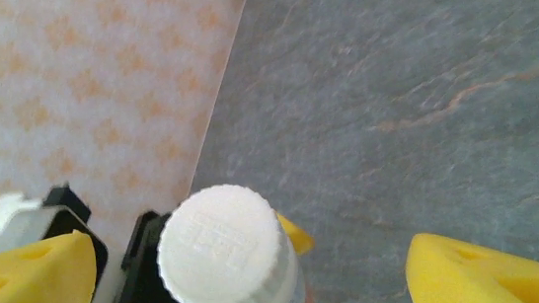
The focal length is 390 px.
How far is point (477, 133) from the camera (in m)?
0.345
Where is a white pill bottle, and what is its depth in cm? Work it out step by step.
Location: (229, 267)
Edges: (176, 298), (292, 246)
Size in pixels = sqrt((292 - 176)^2 + (298 - 246)^2) = 127 px
Actual size ≈ 3.9 cm
Distance = focal length * actual size / size in pixels = 390 * 3.9 / 127 = 12.0 cm
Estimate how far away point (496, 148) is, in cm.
32.9
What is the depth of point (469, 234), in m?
0.325
